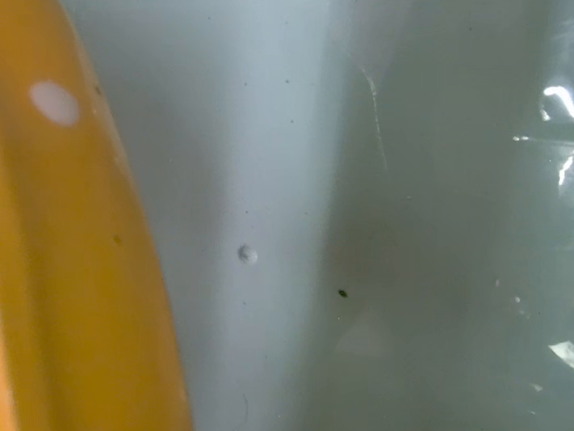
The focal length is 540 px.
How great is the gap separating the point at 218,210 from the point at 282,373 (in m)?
0.05

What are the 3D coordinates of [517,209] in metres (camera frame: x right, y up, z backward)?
(0.054, 0.002, -0.154)

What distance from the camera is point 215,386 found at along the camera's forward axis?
190 millimetres

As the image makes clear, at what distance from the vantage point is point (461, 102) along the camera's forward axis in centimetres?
15.1

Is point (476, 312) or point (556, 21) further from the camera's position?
point (476, 312)

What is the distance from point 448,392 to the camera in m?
0.17

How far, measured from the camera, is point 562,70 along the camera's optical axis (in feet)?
0.47

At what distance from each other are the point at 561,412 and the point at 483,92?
0.08 m

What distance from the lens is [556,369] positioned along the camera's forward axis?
16.1cm

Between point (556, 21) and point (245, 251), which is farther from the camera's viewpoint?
point (245, 251)

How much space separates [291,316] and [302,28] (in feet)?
0.27

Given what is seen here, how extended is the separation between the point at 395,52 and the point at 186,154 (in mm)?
66

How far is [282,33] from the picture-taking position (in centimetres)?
15.7

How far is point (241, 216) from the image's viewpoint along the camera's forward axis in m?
0.17

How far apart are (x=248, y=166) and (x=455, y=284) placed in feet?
0.20

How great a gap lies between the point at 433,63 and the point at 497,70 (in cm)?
1.4

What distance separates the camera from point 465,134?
15.3cm

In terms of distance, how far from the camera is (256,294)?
177mm

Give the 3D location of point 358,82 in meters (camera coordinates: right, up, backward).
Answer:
(0.018, 0.034, -0.156)

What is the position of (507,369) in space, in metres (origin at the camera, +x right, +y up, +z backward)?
(0.053, -0.036, -0.164)
